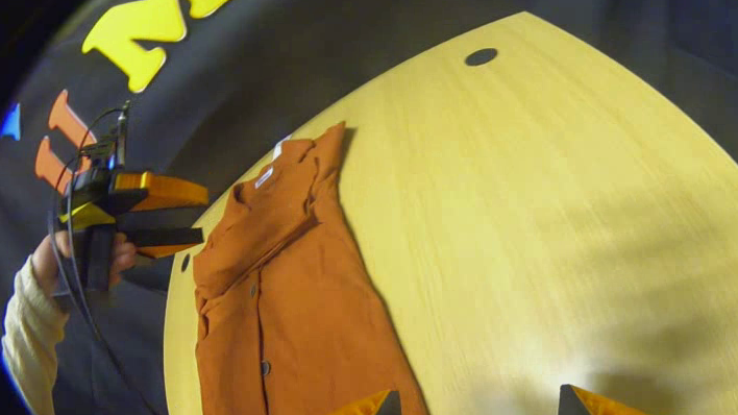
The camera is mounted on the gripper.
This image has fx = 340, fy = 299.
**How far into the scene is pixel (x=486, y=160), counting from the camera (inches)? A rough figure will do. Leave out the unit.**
13

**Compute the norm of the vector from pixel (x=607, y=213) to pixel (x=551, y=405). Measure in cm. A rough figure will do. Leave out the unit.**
18

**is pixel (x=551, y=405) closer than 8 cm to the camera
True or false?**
False

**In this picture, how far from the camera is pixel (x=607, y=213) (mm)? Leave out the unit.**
221

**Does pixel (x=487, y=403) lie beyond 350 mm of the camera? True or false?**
False

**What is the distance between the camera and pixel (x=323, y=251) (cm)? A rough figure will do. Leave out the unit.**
42

